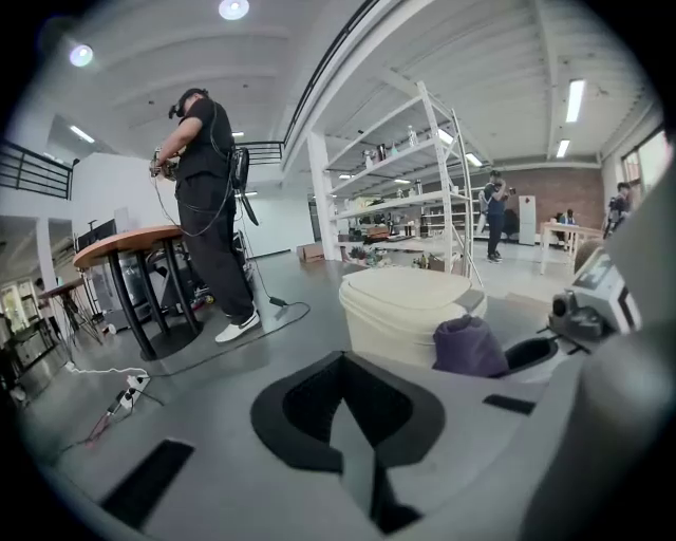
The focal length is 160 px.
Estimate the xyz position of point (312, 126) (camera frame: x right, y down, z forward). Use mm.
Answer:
(-474, -2441, 2098)

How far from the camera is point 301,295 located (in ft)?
4.655

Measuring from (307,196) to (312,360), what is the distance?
6251mm

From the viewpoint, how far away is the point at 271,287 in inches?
69.07

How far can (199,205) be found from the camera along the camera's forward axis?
2.069 ft

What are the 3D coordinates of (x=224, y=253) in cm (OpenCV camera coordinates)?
(-67.2, -11.0, 80.4)

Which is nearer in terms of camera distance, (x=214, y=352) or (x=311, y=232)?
(x=214, y=352)

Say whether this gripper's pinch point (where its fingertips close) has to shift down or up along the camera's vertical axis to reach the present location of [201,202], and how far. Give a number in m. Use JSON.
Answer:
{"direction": "up", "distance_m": 0.417}

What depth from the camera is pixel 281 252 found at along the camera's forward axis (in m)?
5.630

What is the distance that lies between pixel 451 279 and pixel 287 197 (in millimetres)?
6250

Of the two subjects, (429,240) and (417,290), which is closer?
(417,290)

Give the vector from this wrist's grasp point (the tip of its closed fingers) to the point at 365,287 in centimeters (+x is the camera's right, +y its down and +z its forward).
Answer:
(4.1, -2.3, 19.4)

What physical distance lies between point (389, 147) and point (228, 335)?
2.632m

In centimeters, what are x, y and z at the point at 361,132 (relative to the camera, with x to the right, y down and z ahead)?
(33.6, -220.8, 203.9)

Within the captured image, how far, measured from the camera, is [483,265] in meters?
2.428

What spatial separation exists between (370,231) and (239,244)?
76.40 inches

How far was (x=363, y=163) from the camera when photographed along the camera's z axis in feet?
7.502

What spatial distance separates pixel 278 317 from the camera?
1.065 m

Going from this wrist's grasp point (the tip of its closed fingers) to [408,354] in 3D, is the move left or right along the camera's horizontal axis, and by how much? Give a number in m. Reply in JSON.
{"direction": "right", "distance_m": 0.094}

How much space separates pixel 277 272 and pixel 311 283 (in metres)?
1.083

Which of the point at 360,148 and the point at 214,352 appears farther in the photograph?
the point at 360,148

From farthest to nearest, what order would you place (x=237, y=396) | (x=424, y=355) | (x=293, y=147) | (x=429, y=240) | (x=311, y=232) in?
(x=311, y=232), (x=293, y=147), (x=429, y=240), (x=237, y=396), (x=424, y=355)

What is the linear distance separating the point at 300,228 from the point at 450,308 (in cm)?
617.6

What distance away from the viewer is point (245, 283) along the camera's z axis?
0.954 meters

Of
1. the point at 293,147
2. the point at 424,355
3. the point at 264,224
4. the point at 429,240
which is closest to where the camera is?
the point at 424,355

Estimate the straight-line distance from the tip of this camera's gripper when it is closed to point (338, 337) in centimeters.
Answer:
74.9

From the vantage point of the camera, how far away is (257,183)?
13.799 ft
